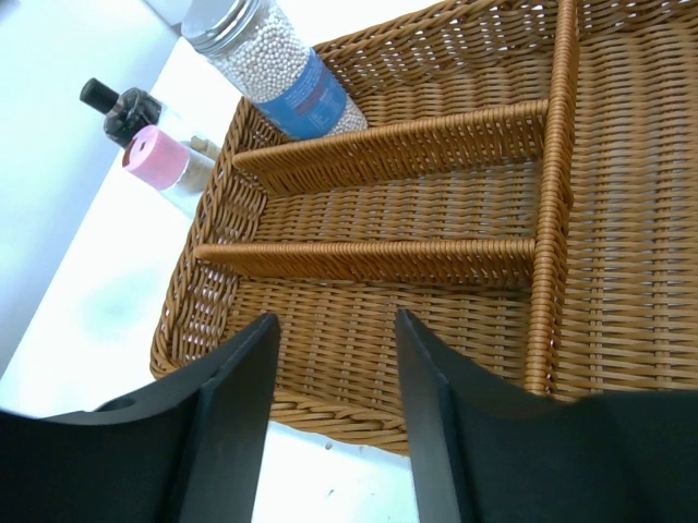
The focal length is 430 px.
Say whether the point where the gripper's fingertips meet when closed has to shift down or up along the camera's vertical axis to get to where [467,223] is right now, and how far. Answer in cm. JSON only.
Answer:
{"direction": "up", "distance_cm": 4.7}

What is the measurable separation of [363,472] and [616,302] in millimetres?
174

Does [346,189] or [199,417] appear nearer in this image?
[199,417]

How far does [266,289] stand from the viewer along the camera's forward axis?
353 mm

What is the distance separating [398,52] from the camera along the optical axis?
0.336m

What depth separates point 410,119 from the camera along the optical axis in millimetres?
351

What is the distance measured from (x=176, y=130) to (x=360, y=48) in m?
0.209

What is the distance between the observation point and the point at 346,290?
1.026ft

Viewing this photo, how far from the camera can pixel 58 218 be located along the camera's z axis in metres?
0.656

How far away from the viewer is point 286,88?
0.964 ft

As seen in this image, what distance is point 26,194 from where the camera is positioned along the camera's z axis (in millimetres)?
618

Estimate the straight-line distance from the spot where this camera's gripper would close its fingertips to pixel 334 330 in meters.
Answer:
0.158

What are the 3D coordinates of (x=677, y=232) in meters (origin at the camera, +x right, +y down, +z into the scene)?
(0.168, -0.017, 0.218)

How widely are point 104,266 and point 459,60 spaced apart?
0.478 metres

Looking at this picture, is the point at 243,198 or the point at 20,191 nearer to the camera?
the point at 243,198

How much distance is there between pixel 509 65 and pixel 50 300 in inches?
24.63

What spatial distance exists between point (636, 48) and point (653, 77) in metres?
0.028

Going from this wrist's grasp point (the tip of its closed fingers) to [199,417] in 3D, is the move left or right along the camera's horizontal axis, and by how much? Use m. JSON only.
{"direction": "left", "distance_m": 0.020}

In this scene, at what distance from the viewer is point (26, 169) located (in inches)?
24.21

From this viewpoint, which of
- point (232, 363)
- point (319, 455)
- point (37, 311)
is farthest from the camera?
point (37, 311)

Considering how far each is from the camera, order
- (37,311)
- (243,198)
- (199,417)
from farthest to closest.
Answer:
(37,311) → (243,198) → (199,417)

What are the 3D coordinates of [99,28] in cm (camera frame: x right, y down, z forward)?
(-40.1, -37.8, 67.7)

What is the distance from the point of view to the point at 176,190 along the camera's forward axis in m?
0.379

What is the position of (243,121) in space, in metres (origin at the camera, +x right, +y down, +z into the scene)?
(-0.095, -0.128, 0.380)

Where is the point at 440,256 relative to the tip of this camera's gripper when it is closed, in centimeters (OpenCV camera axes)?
(5.4, -2.4, 8.6)

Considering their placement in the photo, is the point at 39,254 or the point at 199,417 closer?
the point at 199,417

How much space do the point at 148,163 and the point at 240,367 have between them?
31.3cm
